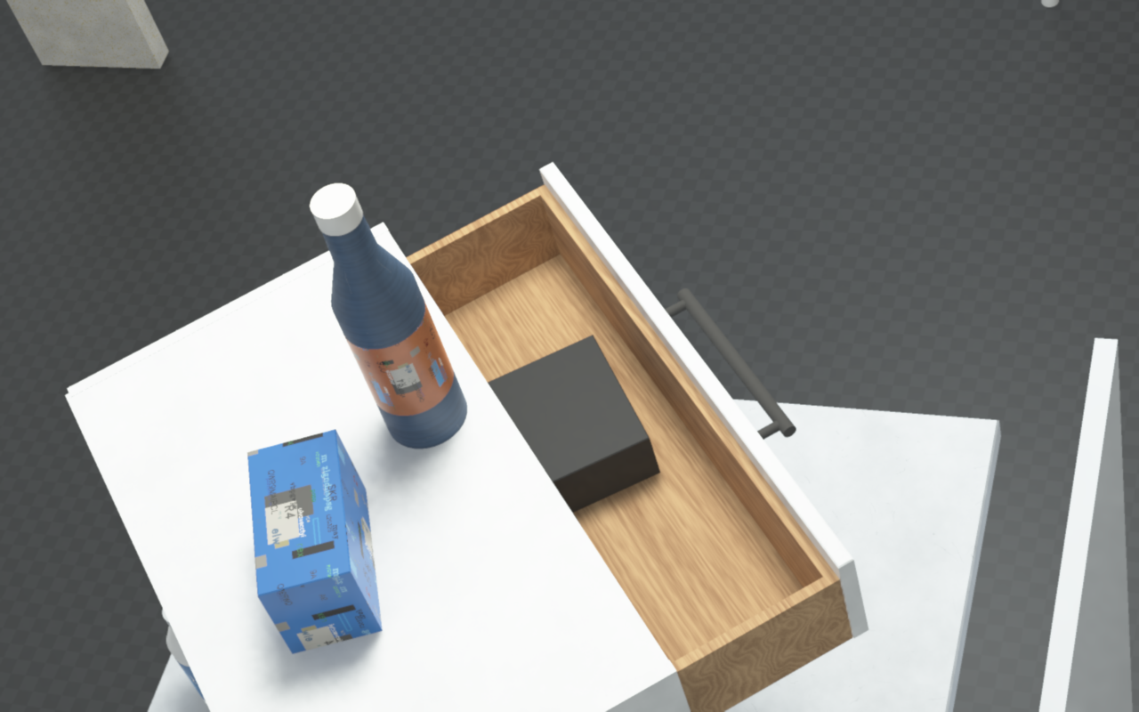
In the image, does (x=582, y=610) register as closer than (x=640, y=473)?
Yes

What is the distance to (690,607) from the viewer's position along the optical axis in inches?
61.18

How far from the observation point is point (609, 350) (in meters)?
1.717

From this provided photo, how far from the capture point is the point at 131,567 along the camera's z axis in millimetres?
3312

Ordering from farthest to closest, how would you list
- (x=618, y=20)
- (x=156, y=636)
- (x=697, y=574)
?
(x=618, y=20) > (x=156, y=636) > (x=697, y=574)

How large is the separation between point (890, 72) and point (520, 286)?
196.2 centimetres

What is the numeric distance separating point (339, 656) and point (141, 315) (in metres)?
2.253

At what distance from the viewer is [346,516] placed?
4.767 ft

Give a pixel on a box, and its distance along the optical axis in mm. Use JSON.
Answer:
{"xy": [578, 423], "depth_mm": 1621}

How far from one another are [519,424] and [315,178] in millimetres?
2185

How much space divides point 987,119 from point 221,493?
218.1 cm

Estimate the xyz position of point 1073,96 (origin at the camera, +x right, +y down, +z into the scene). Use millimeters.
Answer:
(801, -412, 3491)

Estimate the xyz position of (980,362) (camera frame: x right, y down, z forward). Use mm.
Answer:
(599, 10, 3207)

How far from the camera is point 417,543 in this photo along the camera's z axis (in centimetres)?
151.4

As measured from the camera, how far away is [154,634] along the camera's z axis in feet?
10.580

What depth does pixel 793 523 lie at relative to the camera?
1.492 meters

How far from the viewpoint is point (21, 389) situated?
359.2cm

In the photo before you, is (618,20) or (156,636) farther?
(618,20)
